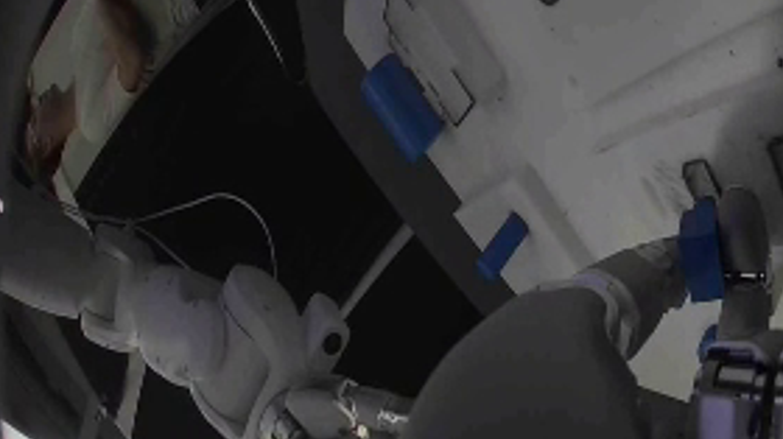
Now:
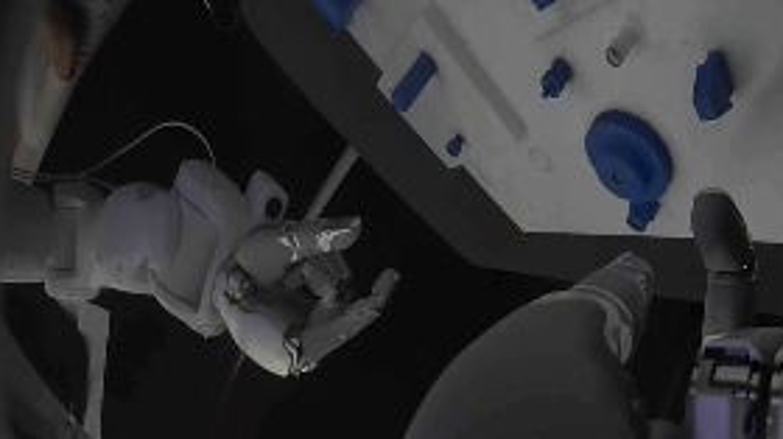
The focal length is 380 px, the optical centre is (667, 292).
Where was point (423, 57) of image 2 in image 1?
[514, 218]
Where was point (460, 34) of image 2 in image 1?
[560, 206]
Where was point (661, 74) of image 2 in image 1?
out of view
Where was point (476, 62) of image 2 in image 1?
[578, 238]
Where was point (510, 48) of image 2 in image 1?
[623, 239]
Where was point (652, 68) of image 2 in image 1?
out of view
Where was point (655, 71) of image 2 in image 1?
out of view
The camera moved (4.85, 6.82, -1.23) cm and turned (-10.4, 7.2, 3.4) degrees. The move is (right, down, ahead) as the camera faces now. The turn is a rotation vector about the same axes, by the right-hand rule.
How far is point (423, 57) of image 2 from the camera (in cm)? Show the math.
In image 1: (514, 218)
Lens distortion: too large to triangulate
Depth by eye ≈ 22.9 cm
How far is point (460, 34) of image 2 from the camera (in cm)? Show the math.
In image 1: (560, 206)
Lens distortion: too large to triangulate
Depth by eye ≈ 22.4 cm
